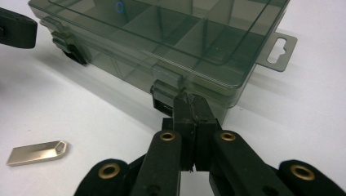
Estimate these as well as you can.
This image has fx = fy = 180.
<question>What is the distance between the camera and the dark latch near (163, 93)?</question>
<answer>I'd say 11.6cm.</answer>
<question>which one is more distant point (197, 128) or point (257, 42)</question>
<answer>Point (257, 42) is the farther one.</answer>
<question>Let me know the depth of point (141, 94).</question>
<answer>About 15.4cm from the camera.</answer>
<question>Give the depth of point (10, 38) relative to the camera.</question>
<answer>Approximately 13.9cm.</answer>
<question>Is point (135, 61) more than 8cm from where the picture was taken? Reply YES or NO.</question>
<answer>YES</answer>
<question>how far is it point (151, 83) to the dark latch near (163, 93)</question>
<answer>2.1cm</answer>
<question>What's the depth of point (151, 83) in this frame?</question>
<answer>The camera is 13.3cm from point (151, 83).</answer>
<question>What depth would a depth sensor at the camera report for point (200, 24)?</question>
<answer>Approximately 14.1cm.</answer>
